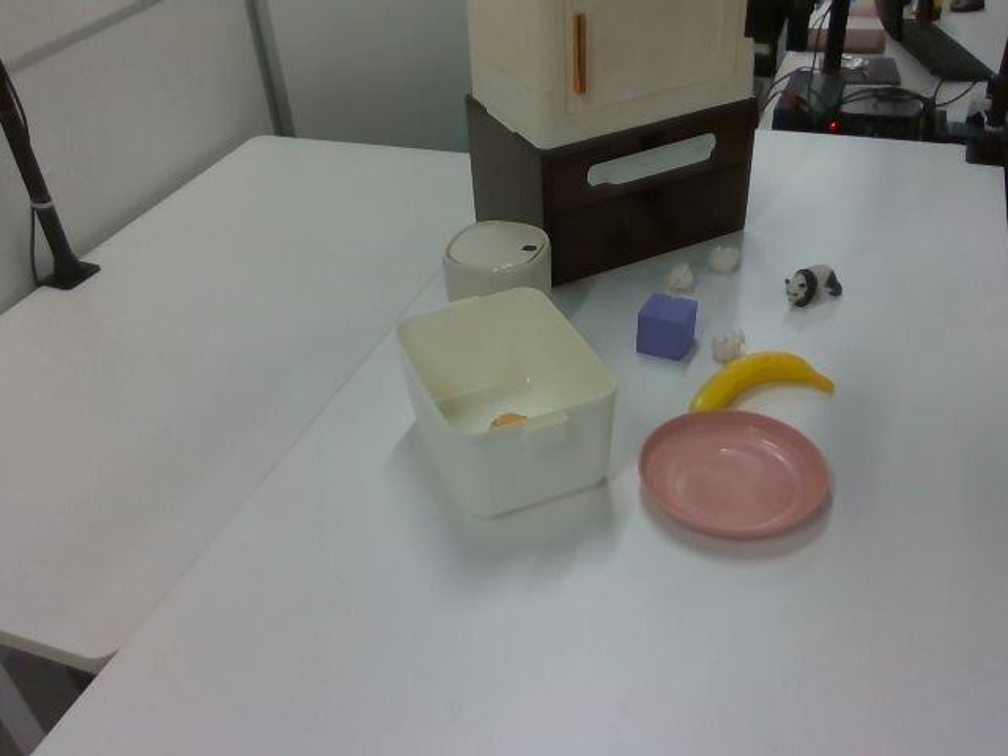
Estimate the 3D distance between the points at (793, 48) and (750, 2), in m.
0.137
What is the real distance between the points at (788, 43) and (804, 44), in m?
0.018
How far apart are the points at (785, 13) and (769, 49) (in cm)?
3.6
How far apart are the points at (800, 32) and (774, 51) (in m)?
0.093
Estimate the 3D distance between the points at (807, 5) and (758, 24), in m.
0.088
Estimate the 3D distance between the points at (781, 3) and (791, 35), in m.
0.088
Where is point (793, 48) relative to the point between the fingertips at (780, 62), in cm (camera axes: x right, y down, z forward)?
2.2, -2.5, 2.8
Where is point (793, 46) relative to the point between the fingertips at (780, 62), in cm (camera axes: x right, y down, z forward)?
2.2, -2.6, 2.7
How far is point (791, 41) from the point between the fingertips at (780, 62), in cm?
4.4
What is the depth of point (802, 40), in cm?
104.2
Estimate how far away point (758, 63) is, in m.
0.980
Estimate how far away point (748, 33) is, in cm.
95.1
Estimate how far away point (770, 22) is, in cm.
93.9
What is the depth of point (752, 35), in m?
0.951
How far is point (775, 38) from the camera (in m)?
0.960
